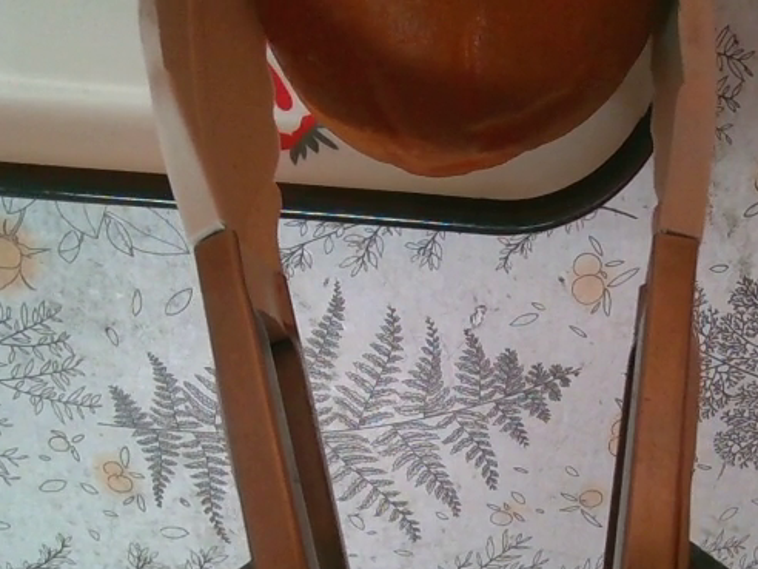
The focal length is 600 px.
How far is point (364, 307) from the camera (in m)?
0.189
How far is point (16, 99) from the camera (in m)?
0.158
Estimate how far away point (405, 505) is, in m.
0.220
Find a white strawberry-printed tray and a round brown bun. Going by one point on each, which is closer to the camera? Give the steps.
White strawberry-printed tray: at (59, 97), depth ≈ 15.8 cm
Round brown bun: at (436, 85), depth ≈ 11.7 cm
Comparison: 11.7 < 15.8
Answer: round brown bun
